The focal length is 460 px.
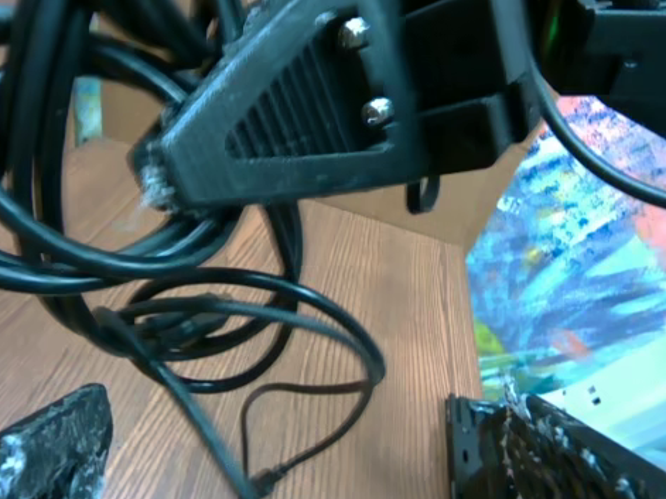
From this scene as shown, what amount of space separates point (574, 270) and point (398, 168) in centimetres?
98.2

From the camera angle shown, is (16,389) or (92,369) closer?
(16,389)

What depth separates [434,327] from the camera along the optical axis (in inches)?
29.55

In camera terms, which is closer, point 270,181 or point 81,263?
point 81,263

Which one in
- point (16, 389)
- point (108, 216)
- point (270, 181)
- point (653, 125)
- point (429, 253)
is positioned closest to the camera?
point (270, 181)

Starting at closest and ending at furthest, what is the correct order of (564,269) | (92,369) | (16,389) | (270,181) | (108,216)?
(270,181) < (16,389) < (92,369) < (108,216) < (564,269)

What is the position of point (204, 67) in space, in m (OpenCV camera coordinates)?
(-0.029, -0.042, 0.104)

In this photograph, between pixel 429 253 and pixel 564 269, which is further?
pixel 564 269

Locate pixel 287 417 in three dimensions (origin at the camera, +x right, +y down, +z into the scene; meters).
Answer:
(-0.055, 0.205, 0.556)

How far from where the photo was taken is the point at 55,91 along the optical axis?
8.1cm

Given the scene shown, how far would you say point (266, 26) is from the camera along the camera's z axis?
10.5cm

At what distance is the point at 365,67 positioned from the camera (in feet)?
0.400

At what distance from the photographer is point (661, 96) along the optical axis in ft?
0.632

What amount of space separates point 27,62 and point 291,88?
2.24 inches

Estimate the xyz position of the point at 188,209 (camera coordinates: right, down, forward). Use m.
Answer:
(-0.031, -0.008, 0.097)

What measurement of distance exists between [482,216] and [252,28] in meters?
0.874

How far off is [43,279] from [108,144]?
37.39 inches

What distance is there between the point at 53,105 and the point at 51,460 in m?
0.061

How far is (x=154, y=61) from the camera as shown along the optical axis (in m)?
0.093

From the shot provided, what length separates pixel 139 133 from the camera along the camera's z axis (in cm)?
92.2

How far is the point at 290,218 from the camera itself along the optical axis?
133 millimetres

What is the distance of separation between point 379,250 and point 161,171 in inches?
31.25

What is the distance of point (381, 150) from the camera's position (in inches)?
5.10
